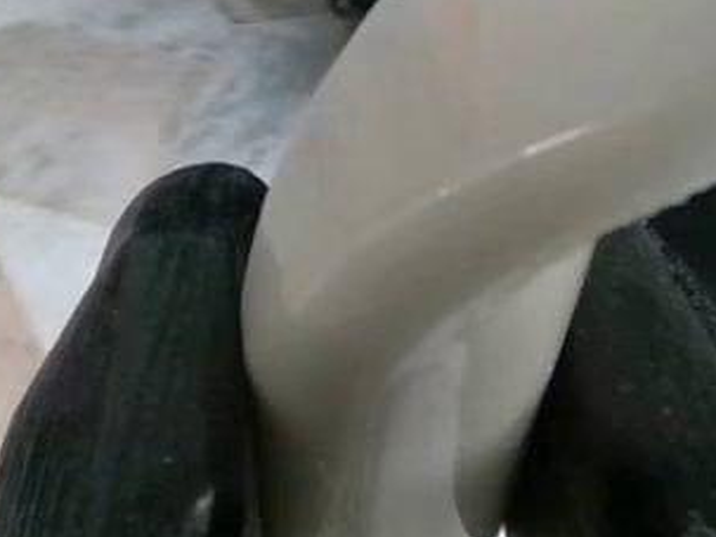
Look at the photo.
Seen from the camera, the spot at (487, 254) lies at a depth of 7.3 cm.
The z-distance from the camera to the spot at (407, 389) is 6.2 cm.
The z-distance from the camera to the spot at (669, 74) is 7.3 cm.
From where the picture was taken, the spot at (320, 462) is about 6.8 cm away.
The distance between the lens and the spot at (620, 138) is 7.5 cm.
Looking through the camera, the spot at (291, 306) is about 6.2 cm away.
